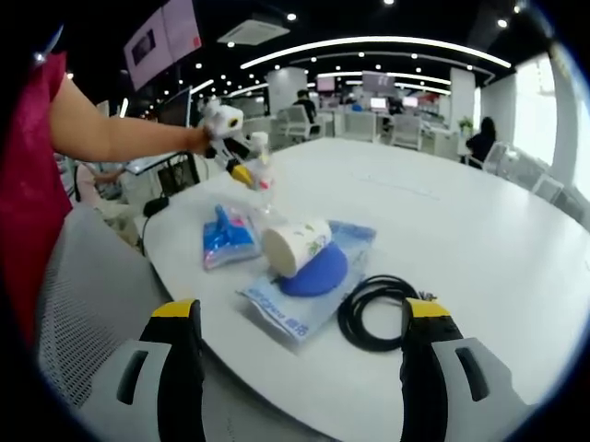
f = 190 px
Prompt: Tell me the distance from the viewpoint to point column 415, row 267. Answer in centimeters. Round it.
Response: 26

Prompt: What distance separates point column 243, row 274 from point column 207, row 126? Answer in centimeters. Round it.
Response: 30

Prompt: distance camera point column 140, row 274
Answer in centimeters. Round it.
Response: 24

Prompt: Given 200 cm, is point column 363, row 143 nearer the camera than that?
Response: yes

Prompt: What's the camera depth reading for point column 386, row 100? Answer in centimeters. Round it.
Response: 269

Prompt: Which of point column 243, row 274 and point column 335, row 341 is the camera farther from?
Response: point column 243, row 274

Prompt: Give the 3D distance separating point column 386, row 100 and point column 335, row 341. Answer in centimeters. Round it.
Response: 361

